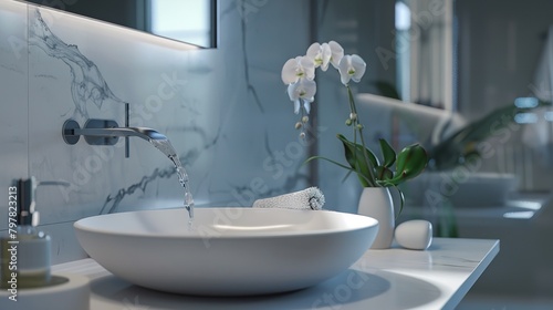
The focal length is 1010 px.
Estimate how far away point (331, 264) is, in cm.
130.4
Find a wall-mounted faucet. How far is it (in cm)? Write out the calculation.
Position in the image: (105, 133)
Opposite edges: (62, 131), (166, 137)
Apparent span = √((166 − 62)² + (137 − 131)²) = 104 px
Actual span ≈ 16.1 cm
Depth = focal length × actual span ÷ apparent span = 1010 × 16.1 ÷ 104 = 156.4 cm
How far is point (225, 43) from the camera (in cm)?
209.8
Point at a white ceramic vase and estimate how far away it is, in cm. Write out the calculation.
Position in the image: (381, 213)
Opposite edges: (372, 187), (387, 247)
Apparent span = √((387 − 372)² + (247 − 187)²) = 62 px
Actual span ≈ 11.0 cm
Depth = focal length × actual span ÷ apparent span = 1010 × 11.0 ÷ 62 = 179.2 cm
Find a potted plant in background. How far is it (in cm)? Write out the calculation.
Position in the image: (357, 145)
Opposite edges: (309, 48), (393, 236)
Apparent span = √((393 − 309)² + (236 − 48)²) = 206 px
Actual span ≈ 36.8 cm
Depth = focal length × actual span ÷ apparent span = 1010 × 36.8 ÷ 206 = 180.4 cm
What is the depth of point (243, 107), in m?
2.177
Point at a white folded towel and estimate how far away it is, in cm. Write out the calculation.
Position in the image: (294, 200)
Opposite edges: (253, 204), (323, 197)
Apparent span = √((323 − 253)² + (204 − 197)²) = 70 px
Actual span ≈ 11.5 cm
Depth = focal length × actual span ÷ apparent span = 1010 × 11.5 ÷ 70 = 165.9 cm
